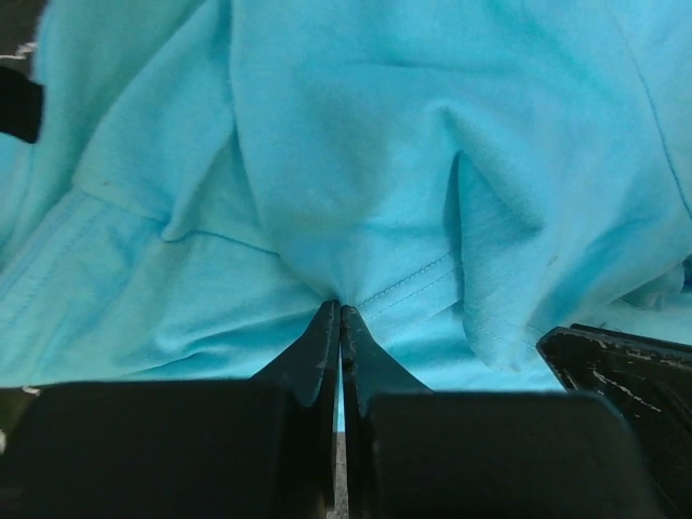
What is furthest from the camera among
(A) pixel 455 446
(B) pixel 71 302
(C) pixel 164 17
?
(B) pixel 71 302

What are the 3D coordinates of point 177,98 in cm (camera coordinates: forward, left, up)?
(11.4, 4.6, 4.5)

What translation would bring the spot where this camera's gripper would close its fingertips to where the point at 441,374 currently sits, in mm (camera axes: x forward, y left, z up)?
(21, -40, -26)

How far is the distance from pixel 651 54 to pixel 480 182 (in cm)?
6.7

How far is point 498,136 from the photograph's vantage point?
12.1 centimetres

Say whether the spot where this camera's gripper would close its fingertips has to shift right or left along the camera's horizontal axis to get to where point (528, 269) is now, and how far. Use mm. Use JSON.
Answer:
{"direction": "right", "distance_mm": 61}

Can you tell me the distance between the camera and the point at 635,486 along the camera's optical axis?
0.095 ft

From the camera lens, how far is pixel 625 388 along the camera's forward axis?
13.5 centimetres

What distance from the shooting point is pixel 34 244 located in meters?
0.120

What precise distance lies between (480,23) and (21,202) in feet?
0.472

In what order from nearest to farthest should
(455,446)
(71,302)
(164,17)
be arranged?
(455,446), (164,17), (71,302)

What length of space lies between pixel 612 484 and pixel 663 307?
0.168 metres

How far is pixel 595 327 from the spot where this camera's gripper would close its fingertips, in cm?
9.5

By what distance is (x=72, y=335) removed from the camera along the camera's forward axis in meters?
0.131

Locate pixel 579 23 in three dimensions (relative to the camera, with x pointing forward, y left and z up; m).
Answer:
(0.125, -0.069, 0.072)

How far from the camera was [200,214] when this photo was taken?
0.128 meters

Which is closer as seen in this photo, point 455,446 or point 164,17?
point 455,446

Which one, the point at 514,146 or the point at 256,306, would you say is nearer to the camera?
the point at 514,146

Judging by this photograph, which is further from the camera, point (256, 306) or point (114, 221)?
point (256, 306)

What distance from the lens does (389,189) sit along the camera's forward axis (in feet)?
0.417

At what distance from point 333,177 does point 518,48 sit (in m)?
0.070

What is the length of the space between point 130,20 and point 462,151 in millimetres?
97

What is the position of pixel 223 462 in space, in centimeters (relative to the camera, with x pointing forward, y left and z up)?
(3.7, 1.1, -1.7)

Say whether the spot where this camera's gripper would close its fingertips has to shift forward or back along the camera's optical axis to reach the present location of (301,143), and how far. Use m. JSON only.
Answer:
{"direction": "back", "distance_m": 0.029}

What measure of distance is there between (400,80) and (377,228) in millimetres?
44

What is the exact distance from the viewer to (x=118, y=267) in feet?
0.411

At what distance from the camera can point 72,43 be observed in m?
0.103
